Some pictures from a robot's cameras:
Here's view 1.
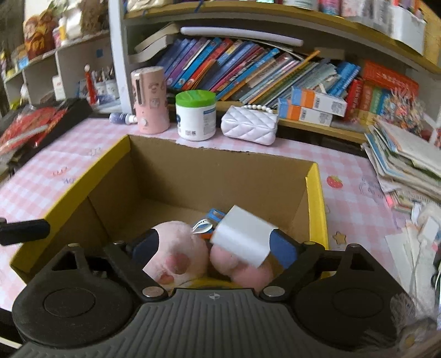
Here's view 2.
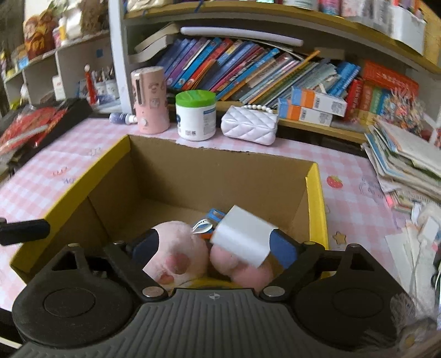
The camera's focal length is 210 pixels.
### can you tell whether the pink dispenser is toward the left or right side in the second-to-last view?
left

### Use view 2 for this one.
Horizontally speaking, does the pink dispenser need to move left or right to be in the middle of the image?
right

